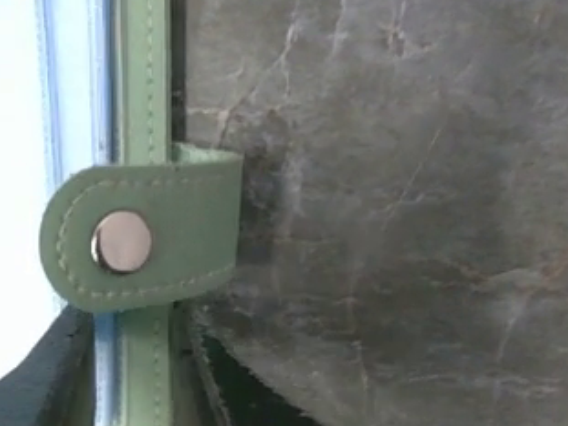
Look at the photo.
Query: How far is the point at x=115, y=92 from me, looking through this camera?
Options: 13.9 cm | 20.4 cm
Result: 13.9 cm
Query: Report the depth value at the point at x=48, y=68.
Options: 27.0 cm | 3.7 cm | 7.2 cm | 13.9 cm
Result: 13.9 cm
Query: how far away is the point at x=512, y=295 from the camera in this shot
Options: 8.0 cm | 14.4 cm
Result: 14.4 cm
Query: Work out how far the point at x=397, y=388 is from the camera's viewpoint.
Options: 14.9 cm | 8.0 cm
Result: 14.9 cm
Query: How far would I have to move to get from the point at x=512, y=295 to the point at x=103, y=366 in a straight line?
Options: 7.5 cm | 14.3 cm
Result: 7.5 cm
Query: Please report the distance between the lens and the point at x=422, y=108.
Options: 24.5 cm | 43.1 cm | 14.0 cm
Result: 14.0 cm
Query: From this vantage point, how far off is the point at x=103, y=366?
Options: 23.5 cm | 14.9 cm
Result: 14.9 cm
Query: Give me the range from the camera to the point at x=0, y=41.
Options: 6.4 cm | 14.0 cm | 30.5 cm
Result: 14.0 cm
